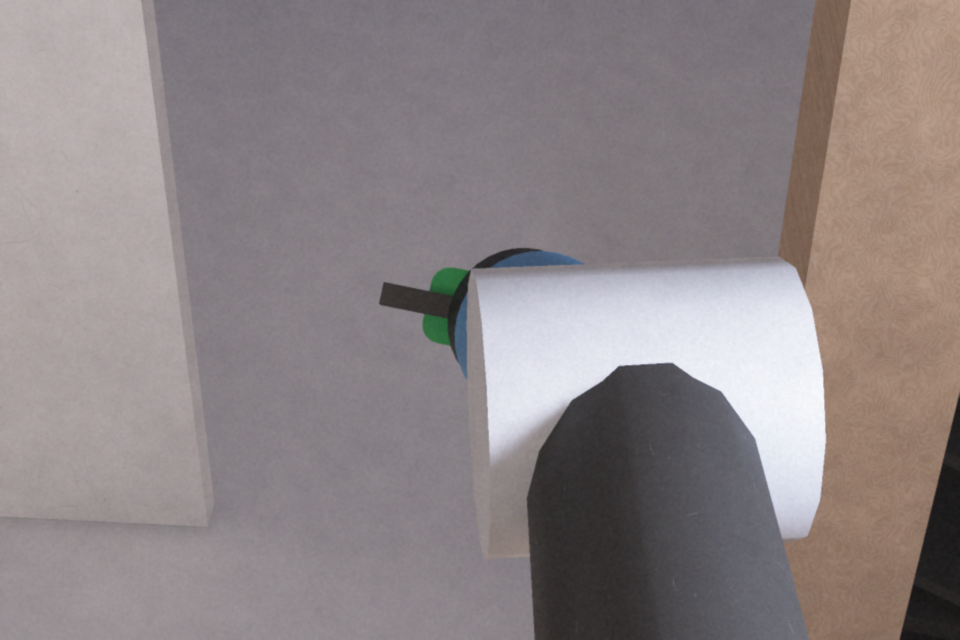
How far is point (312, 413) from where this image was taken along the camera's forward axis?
2.225 m

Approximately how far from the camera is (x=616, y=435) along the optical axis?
44.4cm

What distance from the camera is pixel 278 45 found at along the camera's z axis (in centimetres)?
303.9

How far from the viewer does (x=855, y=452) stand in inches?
50.37

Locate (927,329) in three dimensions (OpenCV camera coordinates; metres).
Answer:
(0.325, 0.007, 1.203)

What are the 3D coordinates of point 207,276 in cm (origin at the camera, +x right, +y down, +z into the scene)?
(-40.6, -6.5, 246.9)

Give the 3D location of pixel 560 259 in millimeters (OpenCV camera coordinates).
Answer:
(30, -23, 620)

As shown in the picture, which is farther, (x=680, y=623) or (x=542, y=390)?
(x=542, y=390)

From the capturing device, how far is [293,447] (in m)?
2.171

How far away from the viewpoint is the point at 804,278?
1.191m

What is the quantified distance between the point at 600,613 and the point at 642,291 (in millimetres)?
127

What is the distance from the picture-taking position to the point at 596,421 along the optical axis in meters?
0.454

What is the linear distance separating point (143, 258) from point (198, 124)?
3.456ft

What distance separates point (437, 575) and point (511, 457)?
1549 mm

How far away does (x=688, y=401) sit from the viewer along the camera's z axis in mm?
458

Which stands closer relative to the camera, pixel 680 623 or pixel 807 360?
pixel 680 623

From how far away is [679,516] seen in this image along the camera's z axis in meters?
0.411

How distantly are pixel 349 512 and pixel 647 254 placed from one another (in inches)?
27.65

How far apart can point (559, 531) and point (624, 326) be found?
75 millimetres

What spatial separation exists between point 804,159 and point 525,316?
0.781m
